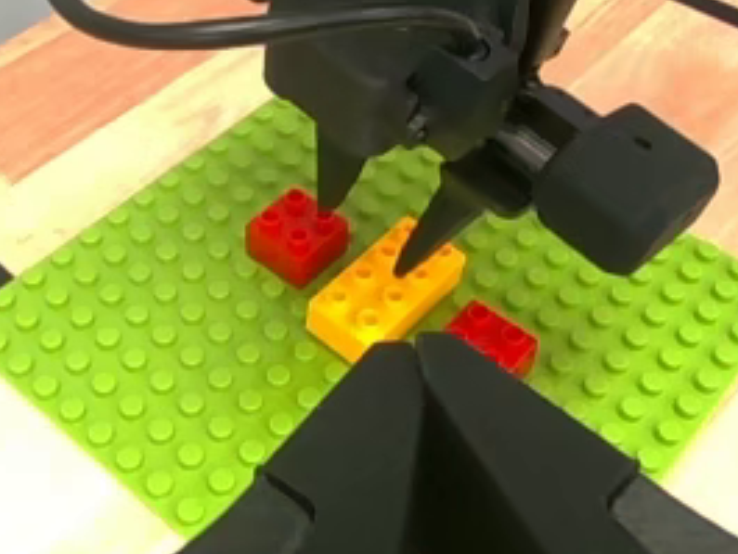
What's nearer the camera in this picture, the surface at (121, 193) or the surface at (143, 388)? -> surface at (143, 388)
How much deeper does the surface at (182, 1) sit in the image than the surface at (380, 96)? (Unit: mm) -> 317
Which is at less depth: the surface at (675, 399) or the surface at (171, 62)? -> surface at (675, 399)
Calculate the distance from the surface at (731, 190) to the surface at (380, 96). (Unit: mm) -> 290
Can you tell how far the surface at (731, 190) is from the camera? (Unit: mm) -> 527
